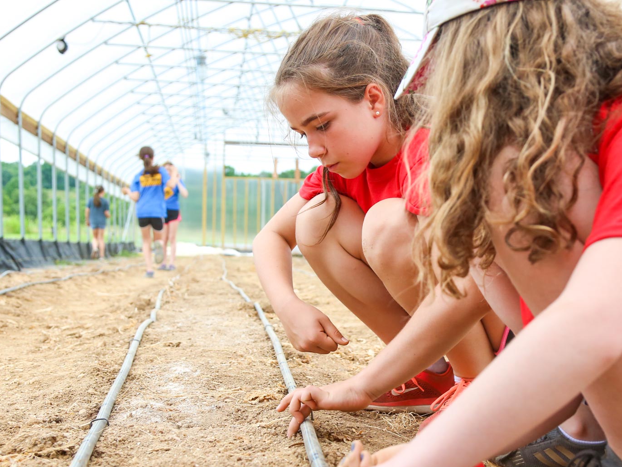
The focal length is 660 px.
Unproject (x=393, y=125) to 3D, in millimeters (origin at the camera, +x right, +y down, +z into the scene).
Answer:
(194, -252, 1534)

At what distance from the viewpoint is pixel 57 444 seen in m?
1.41

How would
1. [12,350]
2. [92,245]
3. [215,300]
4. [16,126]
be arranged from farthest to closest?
[92,245]
[16,126]
[215,300]
[12,350]

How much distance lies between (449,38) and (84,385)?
4.88ft

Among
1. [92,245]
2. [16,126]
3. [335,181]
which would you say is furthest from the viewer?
[92,245]

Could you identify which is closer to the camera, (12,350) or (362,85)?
(362,85)

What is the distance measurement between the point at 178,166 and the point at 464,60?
20.7 m

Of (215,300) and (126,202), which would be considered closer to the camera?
(215,300)

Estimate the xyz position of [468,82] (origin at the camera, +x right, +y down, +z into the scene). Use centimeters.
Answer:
(22, -21, 89)

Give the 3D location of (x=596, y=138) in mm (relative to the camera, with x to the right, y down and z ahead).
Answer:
(364, -121, 818)

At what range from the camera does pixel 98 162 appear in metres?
15.1

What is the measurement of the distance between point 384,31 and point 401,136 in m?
0.28

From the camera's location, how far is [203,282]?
6.16 meters

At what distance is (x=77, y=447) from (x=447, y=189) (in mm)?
982

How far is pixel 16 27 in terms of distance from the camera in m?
7.27

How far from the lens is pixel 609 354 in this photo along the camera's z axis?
0.66 m

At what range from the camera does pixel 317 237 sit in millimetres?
1725

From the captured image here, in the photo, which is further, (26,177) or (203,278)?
(26,177)

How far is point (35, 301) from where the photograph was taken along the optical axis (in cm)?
451

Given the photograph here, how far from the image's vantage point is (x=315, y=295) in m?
4.96

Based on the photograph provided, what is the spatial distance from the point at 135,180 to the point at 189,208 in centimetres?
1140

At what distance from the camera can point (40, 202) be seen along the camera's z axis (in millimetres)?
9688

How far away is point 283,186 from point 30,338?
1517cm
